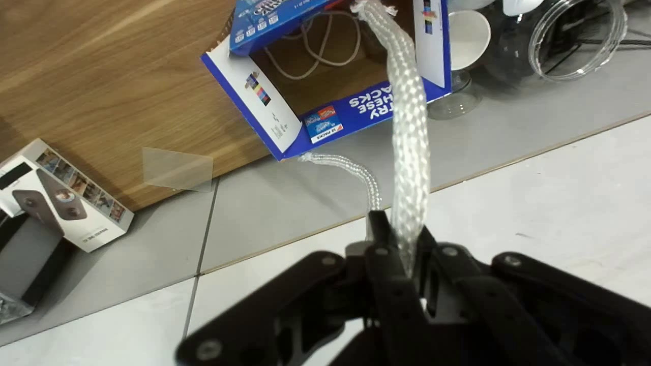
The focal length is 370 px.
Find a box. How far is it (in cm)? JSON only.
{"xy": [48, 189], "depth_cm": 69.6}
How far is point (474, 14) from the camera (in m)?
0.517
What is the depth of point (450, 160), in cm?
58.4
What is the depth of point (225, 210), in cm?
72.9
